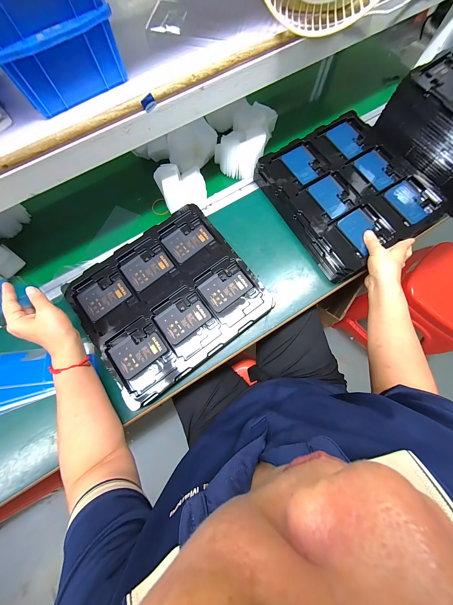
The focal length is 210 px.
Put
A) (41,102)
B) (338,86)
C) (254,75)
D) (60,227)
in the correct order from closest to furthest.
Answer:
(41,102) < (254,75) < (60,227) < (338,86)

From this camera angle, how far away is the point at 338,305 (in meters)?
0.933

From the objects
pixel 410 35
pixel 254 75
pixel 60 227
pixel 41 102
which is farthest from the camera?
pixel 410 35

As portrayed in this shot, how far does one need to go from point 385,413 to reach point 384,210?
421mm

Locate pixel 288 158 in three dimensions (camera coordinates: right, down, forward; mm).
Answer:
(140, -323, 475)

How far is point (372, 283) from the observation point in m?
0.400

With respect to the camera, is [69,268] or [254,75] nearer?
[254,75]

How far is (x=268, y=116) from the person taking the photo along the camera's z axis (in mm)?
493

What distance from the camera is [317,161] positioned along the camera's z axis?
0.474 meters

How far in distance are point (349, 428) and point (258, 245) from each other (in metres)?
0.365

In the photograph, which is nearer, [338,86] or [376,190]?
[376,190]

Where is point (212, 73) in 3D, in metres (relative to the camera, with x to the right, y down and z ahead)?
(-0.019, -0.319, 0.295)

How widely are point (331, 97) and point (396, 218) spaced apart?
0.672 metres

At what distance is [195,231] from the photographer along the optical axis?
44.1 cm

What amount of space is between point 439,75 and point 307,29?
341 millimetres

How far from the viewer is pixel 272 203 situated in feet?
1.609

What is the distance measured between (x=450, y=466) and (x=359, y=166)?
0.542m

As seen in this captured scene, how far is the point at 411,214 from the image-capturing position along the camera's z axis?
1.451 ft

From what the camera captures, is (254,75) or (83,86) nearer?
(83,86)

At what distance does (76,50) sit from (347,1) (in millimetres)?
363

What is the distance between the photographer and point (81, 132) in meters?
0.270

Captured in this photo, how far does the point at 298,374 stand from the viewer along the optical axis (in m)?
0.503

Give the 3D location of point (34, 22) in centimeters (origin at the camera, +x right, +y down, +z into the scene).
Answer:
(-18.3, -26.7, 20.2)
